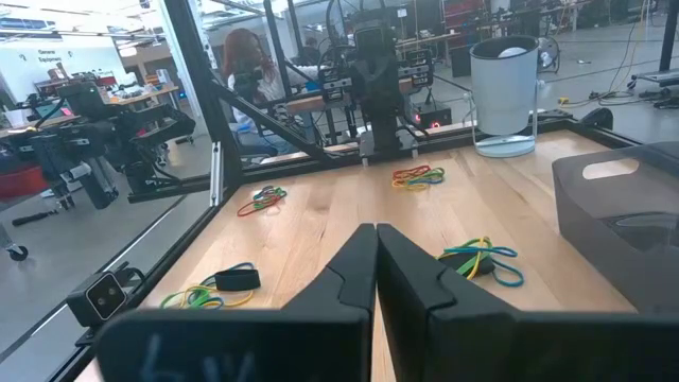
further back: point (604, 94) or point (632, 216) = point (604, 94)
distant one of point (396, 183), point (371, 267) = point (396, 183)
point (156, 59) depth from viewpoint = 444 centimeters
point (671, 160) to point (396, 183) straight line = 36 centimeters
